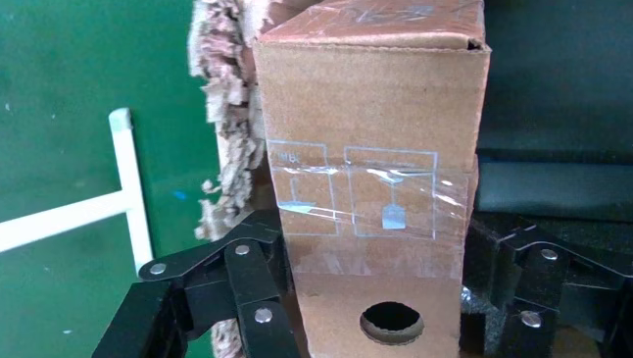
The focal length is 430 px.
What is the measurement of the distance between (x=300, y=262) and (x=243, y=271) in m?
0.027

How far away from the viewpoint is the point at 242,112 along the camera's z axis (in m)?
0.156

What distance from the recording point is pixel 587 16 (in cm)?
28.7

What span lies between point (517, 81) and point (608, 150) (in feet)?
0.274

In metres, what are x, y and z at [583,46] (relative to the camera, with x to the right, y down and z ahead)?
(0.191, -0.095, 0.293)

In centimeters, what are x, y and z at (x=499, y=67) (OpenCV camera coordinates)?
(14.0, -8.6, 31.8)

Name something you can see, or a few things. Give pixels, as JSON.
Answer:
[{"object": "taped label", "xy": [357, 192]}]

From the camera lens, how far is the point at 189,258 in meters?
0.122

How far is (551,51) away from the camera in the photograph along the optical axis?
0.302 metres

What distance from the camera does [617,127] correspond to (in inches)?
11.69

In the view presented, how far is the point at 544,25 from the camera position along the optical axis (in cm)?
29.9

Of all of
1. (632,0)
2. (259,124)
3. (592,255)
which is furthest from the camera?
(632,0)

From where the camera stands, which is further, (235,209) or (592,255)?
(235,209)

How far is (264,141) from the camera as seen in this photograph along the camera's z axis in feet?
0.527

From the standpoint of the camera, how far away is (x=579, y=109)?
0.304 m

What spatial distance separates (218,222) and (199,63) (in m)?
0.057

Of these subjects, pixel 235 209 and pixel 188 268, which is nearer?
pixel 188 268

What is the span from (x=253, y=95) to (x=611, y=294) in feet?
0.419
